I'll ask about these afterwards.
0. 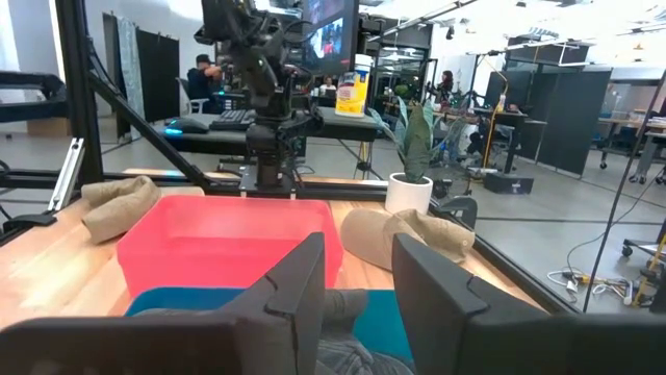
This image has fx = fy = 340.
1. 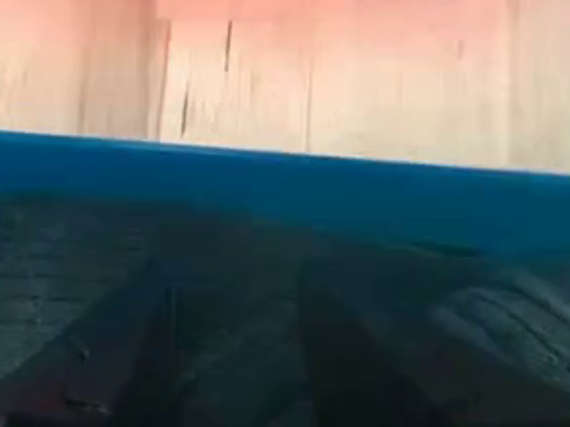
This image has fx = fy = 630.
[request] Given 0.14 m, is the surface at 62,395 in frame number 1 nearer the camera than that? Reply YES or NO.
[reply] YES
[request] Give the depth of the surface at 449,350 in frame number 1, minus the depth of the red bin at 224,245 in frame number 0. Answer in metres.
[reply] -0.450 m
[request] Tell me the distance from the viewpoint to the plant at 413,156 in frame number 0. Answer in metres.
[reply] 0.683 m
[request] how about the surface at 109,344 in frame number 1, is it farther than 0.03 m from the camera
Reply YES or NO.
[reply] YES
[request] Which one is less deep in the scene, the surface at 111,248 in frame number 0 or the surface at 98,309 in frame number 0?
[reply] the surface at 98,309 in frame number 0
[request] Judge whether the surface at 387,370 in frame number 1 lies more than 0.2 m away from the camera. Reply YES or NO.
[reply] NO
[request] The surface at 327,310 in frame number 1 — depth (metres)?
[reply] 0.094 m
